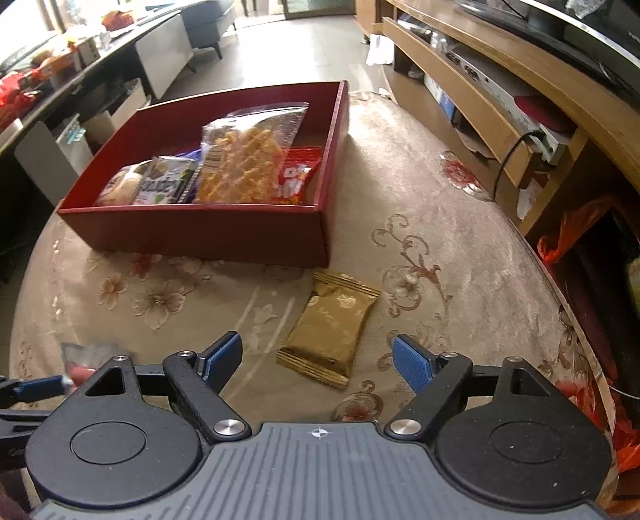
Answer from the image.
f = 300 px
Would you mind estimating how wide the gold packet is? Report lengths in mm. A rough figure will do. 43
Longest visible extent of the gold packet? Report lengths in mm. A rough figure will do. 76
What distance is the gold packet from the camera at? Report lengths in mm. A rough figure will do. 194
